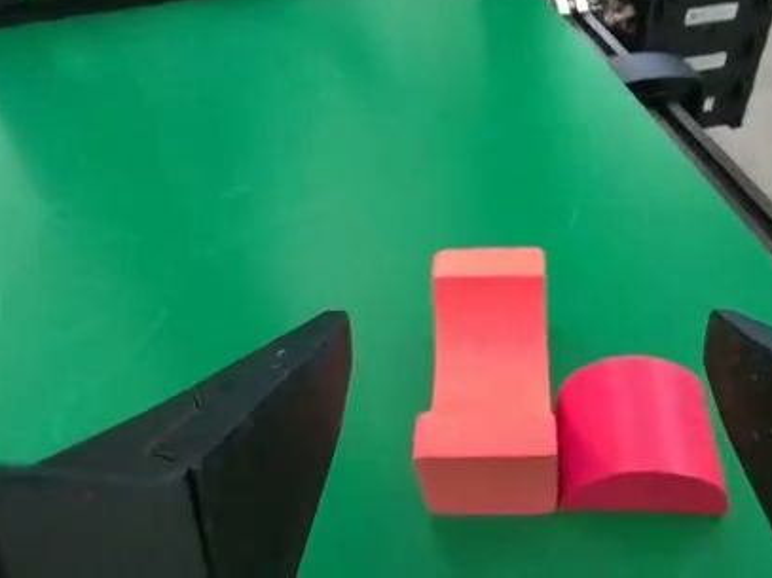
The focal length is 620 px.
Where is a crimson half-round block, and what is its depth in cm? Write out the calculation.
Position in the image: (638, 440)
Edges: (642, 355), (642, 510)
Size in pixels = 510 - 355 = 155 px
Real size ≈ 3.5 cm
Depth = focal length * real size / size in pixels = 620 * 3.5 / 155 = 14.0 cm
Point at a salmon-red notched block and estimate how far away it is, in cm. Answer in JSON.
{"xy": [488, 379], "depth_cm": 14.4}
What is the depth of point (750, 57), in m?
0.53
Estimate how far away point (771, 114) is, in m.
1.65
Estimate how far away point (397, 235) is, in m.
0.22
